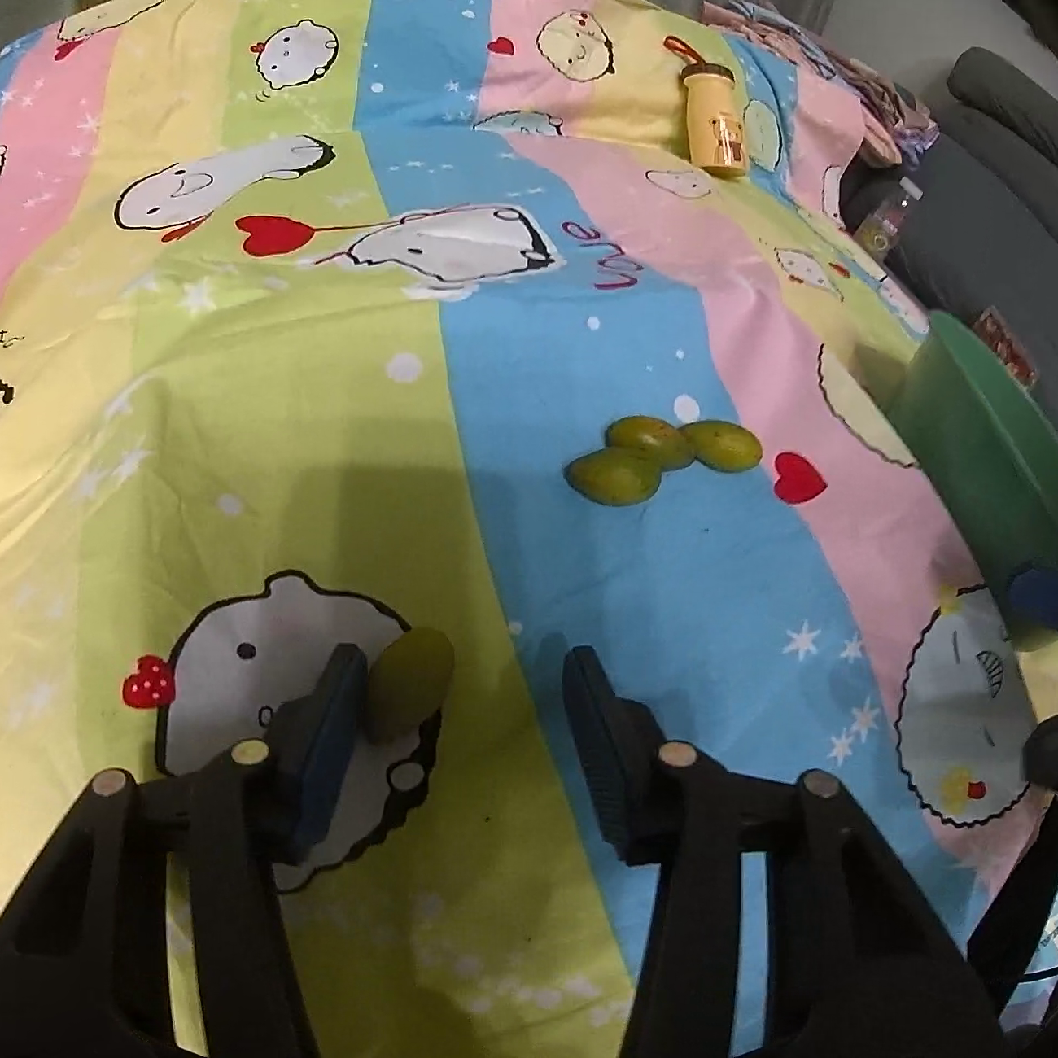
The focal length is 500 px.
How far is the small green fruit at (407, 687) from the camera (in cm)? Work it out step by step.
Physical span: about 2.0 cm
Edges: (381, 652), (429, 717)
Span in the image = sqrt((429 - 381)^2 + (717 - 652)^2) = 81 px
Depth = focal length * physical span / span in the image = 500 * 2.0 / 81 = 12.3 cm
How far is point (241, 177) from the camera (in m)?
0.249
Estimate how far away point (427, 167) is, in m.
0.278
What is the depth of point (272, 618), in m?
0.114
